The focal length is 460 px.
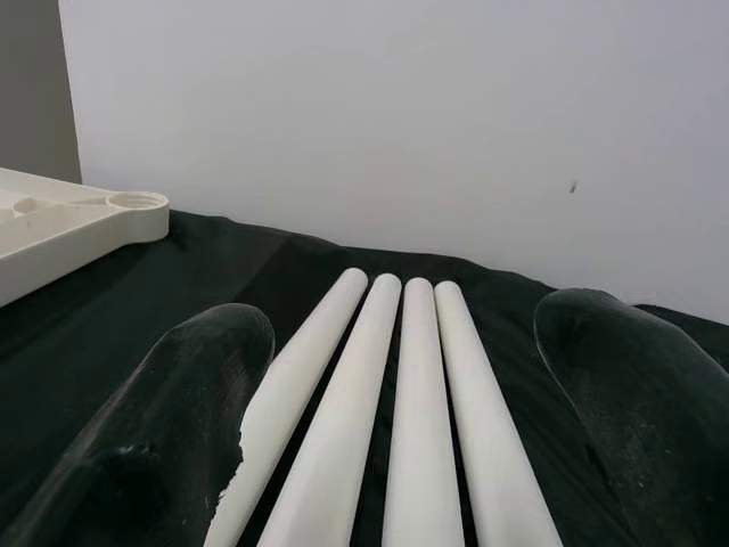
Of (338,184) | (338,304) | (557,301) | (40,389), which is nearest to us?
(557,301)

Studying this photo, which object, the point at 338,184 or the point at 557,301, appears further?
the point at 338,184

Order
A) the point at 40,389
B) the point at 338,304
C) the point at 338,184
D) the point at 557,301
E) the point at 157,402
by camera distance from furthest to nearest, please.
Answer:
the point at 338,184 → the point at 338,304 → the point at 40,389 → the point at 557,301 → the point at 157,402

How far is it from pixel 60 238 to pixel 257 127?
0.704 feet

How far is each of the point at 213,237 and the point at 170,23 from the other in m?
0.221

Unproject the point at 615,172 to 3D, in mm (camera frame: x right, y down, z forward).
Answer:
(240, -90, 434)

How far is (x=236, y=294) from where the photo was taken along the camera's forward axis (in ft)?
1.141

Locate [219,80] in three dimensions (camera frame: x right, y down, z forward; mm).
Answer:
(-148, -192, 472)

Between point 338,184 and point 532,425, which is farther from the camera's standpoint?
point 338,184

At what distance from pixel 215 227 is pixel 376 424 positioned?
1.038 feet

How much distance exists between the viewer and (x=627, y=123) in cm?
41.9

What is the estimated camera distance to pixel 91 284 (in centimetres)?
34.6

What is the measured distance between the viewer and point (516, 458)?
202mm

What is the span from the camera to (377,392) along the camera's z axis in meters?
0.253

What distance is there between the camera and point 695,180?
0.422 m

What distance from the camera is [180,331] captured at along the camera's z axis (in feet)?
0.255

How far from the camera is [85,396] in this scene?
225mm

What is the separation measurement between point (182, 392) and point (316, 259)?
380 mm

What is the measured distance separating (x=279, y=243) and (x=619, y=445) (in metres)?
0.409

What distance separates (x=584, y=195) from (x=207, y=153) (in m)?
0.391

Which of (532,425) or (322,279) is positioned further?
(322,279)

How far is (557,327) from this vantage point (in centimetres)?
9.3

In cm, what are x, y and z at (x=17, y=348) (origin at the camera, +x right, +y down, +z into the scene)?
(-19.7, 4.6, 26.1)
